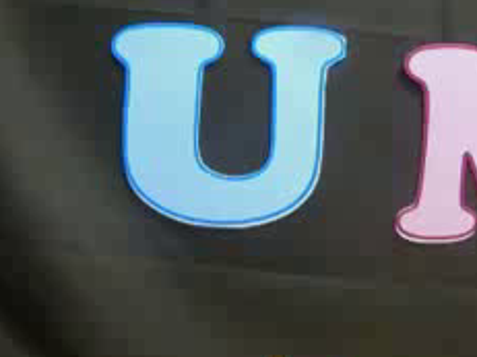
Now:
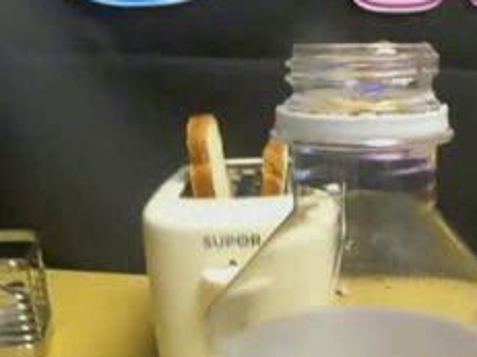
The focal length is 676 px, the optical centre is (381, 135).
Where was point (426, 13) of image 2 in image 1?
[460, 243]
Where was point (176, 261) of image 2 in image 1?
out of view
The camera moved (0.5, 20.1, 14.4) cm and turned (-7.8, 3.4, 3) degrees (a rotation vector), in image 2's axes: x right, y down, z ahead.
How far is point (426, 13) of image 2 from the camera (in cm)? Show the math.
Same point in image 1: (460, 243)
Lens distortion: too large to triangulate
Depth by eye ≈ 77.3 cm
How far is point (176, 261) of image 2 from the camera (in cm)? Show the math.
Same point in image 1: out of view, so can't triangulate
Depth by eye ≈ 40.2 cm
